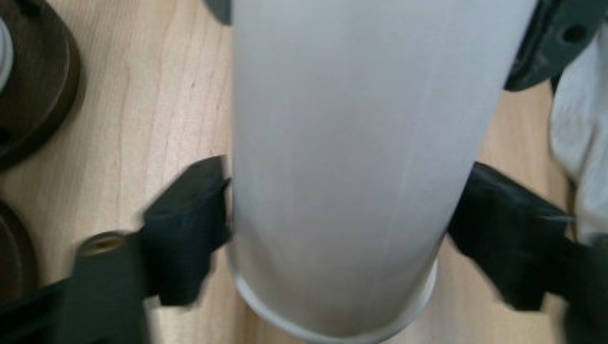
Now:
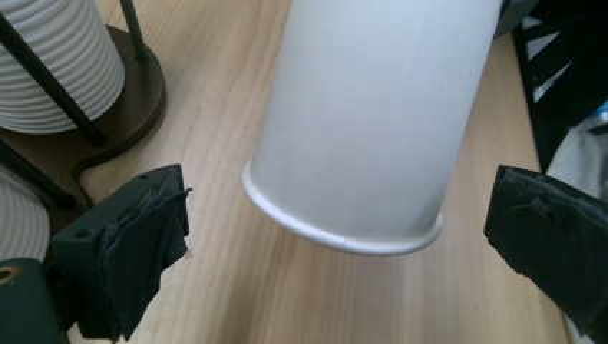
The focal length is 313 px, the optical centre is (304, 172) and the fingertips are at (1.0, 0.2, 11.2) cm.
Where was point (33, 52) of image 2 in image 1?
out of view
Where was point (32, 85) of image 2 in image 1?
out of view
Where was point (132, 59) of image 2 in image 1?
[18, 14]
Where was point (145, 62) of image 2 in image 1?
[37, 15]
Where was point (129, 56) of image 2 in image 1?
[12, 11]
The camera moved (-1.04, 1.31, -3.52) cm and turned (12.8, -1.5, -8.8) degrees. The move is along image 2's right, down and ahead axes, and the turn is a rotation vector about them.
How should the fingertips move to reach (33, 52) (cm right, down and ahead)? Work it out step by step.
Same point in image 1: out of view, so can't triangulate
Depth by eye ≈ 11.9 cm
Right of the camera = (x - centre x) * depth / focal length = (33 - 304) * 11.9 / 313 = -10.3 cm
Down from the camera = (y - centre y) * depth / focal length = (52 - 172) * 11.9 / 313 = -4.6 cm
Offset = (right, down, depth) - fingertips = (-10.3, -4.6, 11.9) - (1.0, 0.2, 11.2) = (-11.3, -4.8, 0.7) cm
Would the fingertips close on that exact spot? no
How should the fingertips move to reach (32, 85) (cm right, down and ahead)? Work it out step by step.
Same point in image 1: out of view, so can't triangulate
Depth by eye ≈ 14.1 cm
Right of the camera ≈ -12.4 cm
Down from the camera ≈ -4.0 cm
Offset = (right, down, depth) - fingertips = (-12.4, -4.0, 14.1) - (1.0, 0.2, 11.2) = (-13.4, -4.2, 2.9) cm
Would the fingertips close on that exact spot? no
